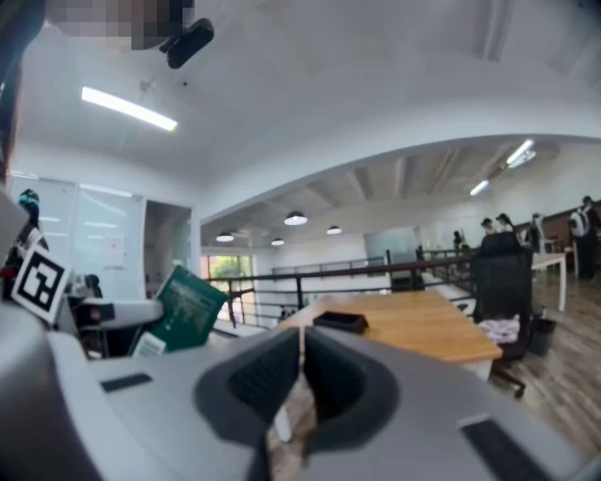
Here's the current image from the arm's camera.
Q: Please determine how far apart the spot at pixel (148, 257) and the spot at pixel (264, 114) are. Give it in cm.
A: 492.3 cm
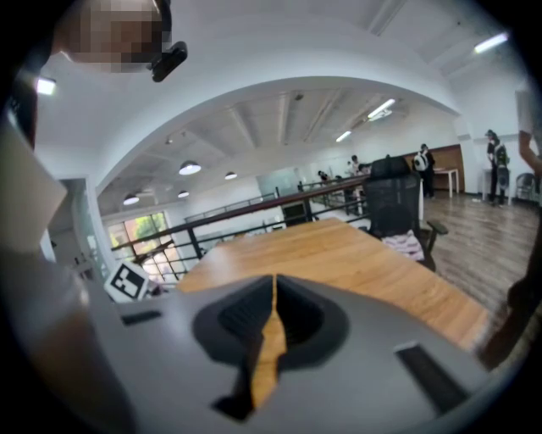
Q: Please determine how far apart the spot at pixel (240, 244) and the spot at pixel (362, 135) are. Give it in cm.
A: 640.6 cm
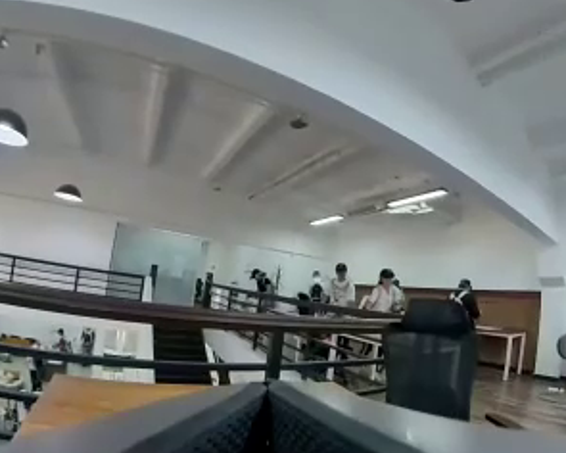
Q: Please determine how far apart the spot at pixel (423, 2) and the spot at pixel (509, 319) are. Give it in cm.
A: 474.1 cm
